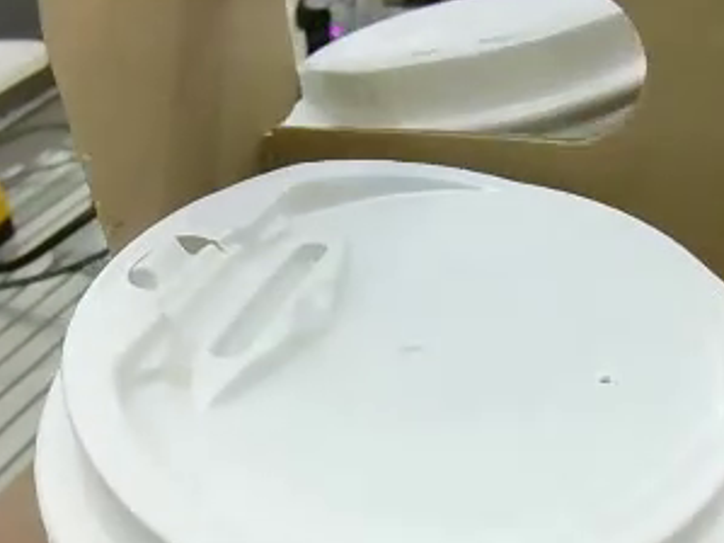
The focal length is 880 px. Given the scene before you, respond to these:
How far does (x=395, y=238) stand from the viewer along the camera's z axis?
0.109 meters

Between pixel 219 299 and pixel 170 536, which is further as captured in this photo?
pixel 219 299

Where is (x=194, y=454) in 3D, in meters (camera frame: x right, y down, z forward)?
(-0.016, 0.018, 0.083)

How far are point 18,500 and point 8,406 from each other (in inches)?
11.63

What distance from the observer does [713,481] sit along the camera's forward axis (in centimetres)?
7.5

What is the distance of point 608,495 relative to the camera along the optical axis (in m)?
0.075

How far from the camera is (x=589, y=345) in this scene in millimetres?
91

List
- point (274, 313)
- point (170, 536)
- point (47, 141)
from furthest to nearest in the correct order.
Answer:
point (47, 141) > point (274, 313) > point (170, 536)

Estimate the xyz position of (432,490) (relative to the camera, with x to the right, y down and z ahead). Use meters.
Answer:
(0.006, 0.020, 0.078)

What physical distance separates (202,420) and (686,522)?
0.048 meters

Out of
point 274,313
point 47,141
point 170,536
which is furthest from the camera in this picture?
point 47,141

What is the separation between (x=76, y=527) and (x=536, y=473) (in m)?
0.045

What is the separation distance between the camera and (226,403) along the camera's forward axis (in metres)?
0.088

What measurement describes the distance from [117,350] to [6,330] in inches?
24.80

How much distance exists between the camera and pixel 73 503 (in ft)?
0.277

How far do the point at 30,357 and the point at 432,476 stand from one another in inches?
24.18

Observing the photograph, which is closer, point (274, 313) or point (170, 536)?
point (170, 536)

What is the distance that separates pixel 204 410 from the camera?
8.8 centimetres

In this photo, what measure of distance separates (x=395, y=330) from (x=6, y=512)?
0.888 ft

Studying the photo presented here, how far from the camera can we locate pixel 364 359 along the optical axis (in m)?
0.092

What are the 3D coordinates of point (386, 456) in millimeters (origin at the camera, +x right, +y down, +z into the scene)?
(2, 17, 82)

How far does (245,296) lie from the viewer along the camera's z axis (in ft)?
0.331
